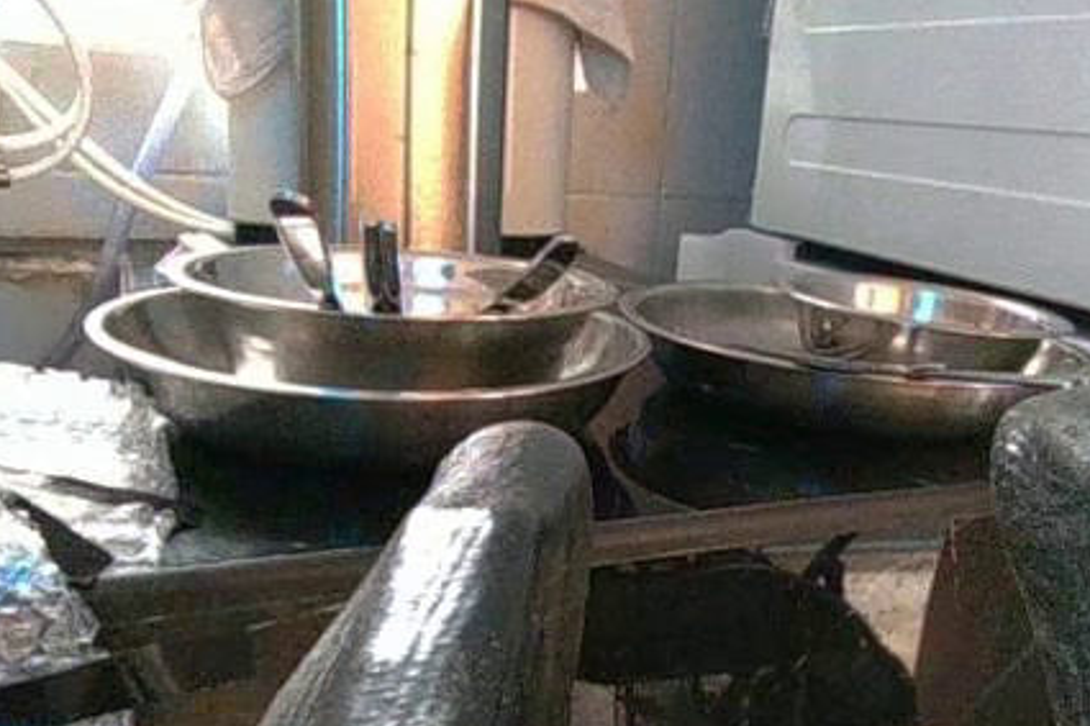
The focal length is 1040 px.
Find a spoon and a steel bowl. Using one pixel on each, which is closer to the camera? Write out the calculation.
Spoon: at (306, 250), depth ≈ 31.9 cm
Steel bowl: at (342, 409), depth ≈ 28.1 cm
Compare the depths: 28.1 < 31.9
Closer: steel bowl
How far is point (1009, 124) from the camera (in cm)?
51.4
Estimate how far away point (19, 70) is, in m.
0.61
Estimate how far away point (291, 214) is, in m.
0.31
